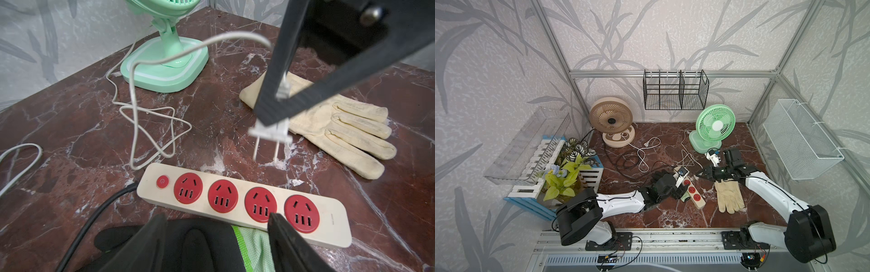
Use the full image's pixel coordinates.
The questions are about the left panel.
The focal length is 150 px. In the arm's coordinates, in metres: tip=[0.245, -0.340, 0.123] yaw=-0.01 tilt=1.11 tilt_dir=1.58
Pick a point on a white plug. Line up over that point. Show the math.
White plug: pixel (270, 133)
Going straight down, the gripper lands at: (220, 237)
Offset right in the picture ≈ 0.036 m
Offset up in the picture ≈ 0.042 m
Picture right, in the arm's axes = (cos(yaw), sin(yaw)) = (cos(-0.01), sin(-0.01)) = (1.000, -0.010)
Picture up, in the arm's axes = (-sin(yaw), cos(yaw)) = (0.010, 1.000)
Move = offset right × picture right + offset up × picture up = 0.036 × (1.000, -0.010) + 0.042 × (0.010, 1.000) = (0.036, 0.042) m
Goal = tip + move = (0.245, -0.340) + (0.036, 0.042) = (0.281, -0.298) m
Distance to move = √(0.036² + 0.042²) = 0.055 m
Lined up to begin with (within 0.02 m)? 0.055 ≥ 0.02, so no
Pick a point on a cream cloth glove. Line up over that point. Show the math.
Cream cloth glove: pixel (341, 131)
Going straight down, the gripper lands at: (220, 237)
Offset right in the picture ≈ 0.196 m
Offset up in the picture ≈ 0.133 m
Picture right, in the arm's axes = (cos(yaw), sin(yaw)) = (cos(-0.01), sin(-0.01)) = (1.000, -0.010)
Picture up, in the arm's axes = (-sin(yaw), cos(yaw)) = (0.010, 1.000)
Move = offset right × picture right + offset up × picture up = 0.196 × (1.000, -0.010) + 0.133 × (0.010, 1.000) = (0.197, 0.131) m
Goal = tip + move = (0.245, -0.340) + (0.197, 0.131) = (0.442, -0.209) m
Distance to move = √(0.197² + 0.131²) = 0.237 m
Lined up to begin with (within 0.02 m)? 0.237 ≥ 0.02, so no
